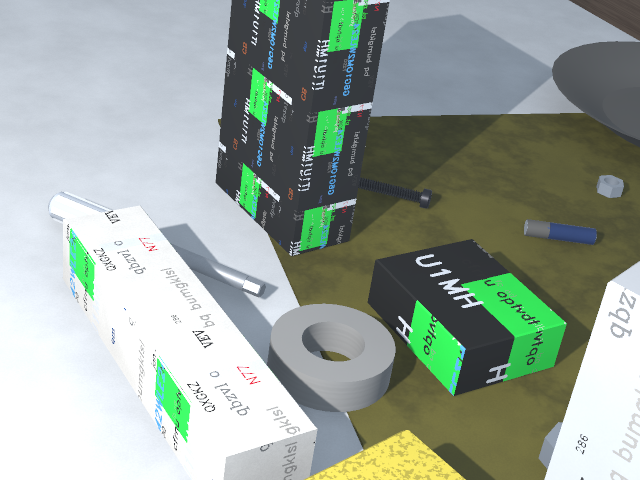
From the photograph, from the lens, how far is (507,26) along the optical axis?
3.361 feet

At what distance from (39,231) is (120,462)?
19.4cm

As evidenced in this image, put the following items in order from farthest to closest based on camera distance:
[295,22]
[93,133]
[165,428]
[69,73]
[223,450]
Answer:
[69,73], [93,133], [295,22], [165,428], [223,450]

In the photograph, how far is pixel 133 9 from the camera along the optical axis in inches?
37.27

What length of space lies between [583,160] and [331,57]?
0.286 m

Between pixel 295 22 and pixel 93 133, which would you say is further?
pixel 93 133

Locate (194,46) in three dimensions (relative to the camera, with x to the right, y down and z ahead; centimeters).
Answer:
(-10.0, -15.4, 89.9)

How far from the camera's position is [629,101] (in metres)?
0.901

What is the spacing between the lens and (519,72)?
3.078ft

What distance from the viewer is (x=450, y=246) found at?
63.2 centimetres

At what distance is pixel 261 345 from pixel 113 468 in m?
0.116

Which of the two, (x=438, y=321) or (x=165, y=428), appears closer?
(x=165, y=428)

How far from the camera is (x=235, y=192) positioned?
2.287 feet

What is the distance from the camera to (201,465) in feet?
1.596

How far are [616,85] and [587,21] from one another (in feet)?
0.533

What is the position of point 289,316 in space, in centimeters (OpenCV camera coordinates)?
(-1.6, 3.9, 57.7)

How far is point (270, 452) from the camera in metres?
0.475
